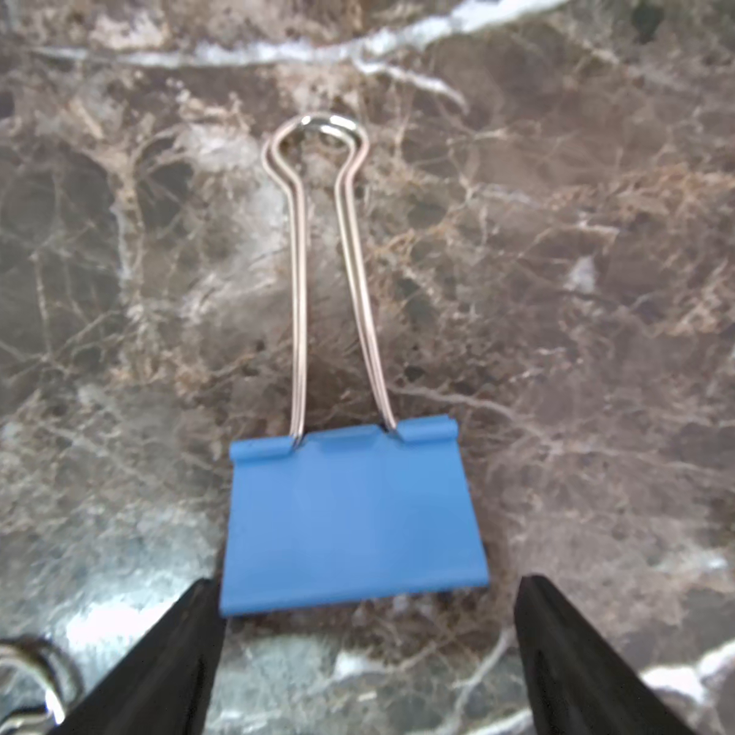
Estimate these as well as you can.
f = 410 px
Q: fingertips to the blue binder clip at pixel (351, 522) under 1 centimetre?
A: No.
